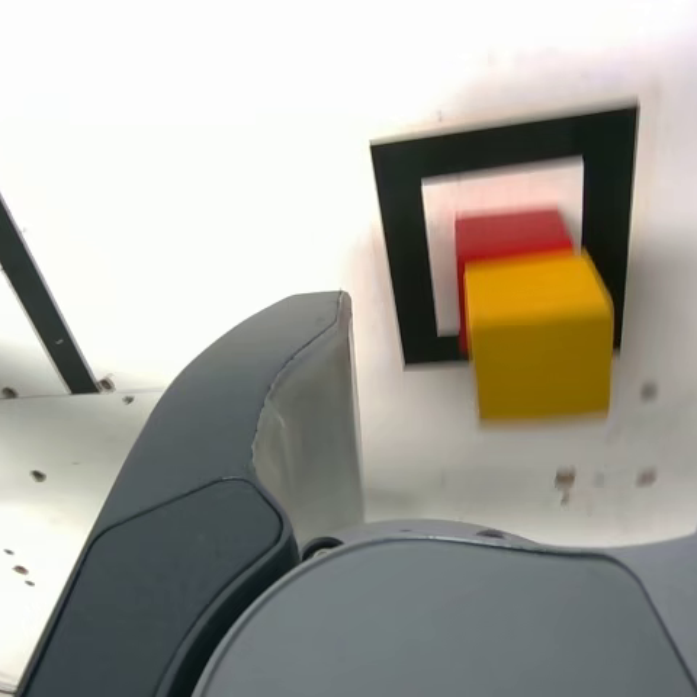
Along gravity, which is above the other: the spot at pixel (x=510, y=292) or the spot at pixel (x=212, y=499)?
spot at pixel (x=212, y=499)
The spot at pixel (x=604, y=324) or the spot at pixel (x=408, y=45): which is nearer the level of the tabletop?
spot at pixel (x=408, y=45)
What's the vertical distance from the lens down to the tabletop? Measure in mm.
228
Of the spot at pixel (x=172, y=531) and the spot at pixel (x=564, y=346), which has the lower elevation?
spot at pixel (x=564, y=346)
